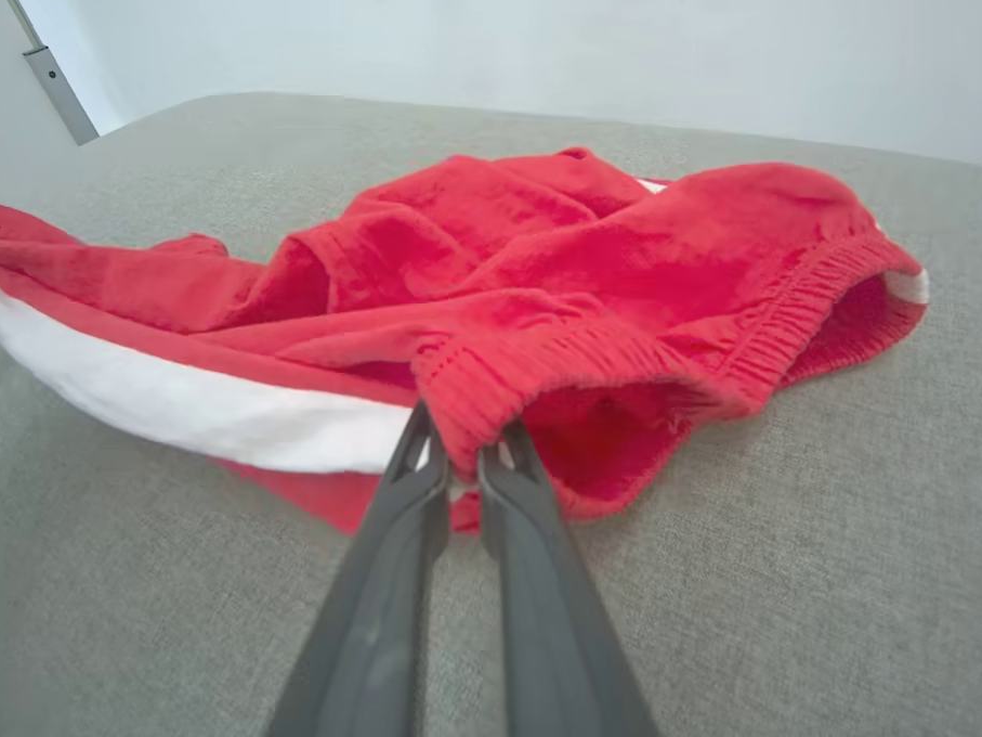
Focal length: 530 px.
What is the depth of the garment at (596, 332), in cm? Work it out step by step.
Physical span ≈ 32.7 cm
Endpoints: (35, 372), (923, 310)
Apparent span = sqrt((923 - 35)^2 + (372 - 310)^2) = 890 px
Depth = focal length * physical span / apparent span = 530 * 32.7 / 890 = 19.5 cm
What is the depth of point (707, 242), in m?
0.186
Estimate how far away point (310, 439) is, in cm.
15.3
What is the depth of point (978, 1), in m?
0.389
